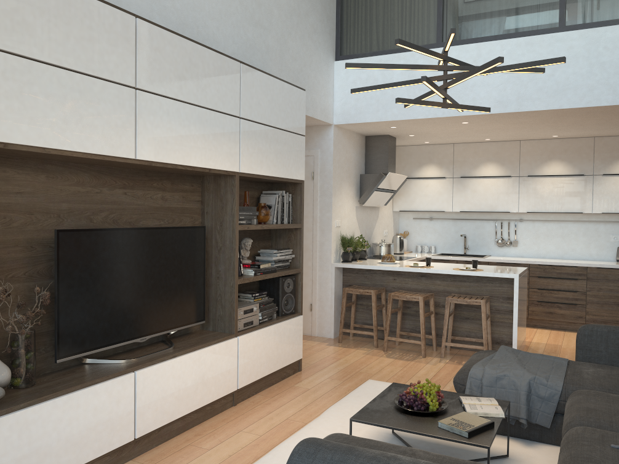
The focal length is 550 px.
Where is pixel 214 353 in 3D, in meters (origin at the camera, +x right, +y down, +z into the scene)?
(-0.64, 0.82, 3.69)

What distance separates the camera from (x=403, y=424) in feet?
9.05

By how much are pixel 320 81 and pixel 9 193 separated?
3.73 meters

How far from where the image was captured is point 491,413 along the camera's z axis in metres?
2.89

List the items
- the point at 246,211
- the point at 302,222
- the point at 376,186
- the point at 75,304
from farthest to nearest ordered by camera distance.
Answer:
the point at 376,186 > the point at 302,222 > the point at 246,211 > the point at 75,304

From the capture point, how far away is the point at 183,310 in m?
3.69

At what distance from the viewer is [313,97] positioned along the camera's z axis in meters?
5.64

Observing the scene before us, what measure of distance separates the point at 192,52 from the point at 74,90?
971mm

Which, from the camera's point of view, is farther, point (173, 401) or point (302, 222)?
point (302, 222)

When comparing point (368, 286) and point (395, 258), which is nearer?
point (368, 286)

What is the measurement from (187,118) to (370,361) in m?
2.99

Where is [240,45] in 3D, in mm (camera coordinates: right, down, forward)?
(-565, -1528, 4453)

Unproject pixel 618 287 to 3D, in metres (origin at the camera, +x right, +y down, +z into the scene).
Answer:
(3.64, 0.65, 6.43)

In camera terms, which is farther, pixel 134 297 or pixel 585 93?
pixel 585 93

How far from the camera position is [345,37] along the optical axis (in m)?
6.04

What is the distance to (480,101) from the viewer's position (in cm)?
535

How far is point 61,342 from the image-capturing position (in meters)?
2.85

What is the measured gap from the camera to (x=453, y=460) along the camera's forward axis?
7.27ft

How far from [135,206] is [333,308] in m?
3.17

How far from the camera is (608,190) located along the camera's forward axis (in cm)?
669

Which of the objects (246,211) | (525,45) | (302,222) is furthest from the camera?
(525,45)

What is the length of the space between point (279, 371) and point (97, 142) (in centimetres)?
253

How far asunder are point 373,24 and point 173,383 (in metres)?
4.34
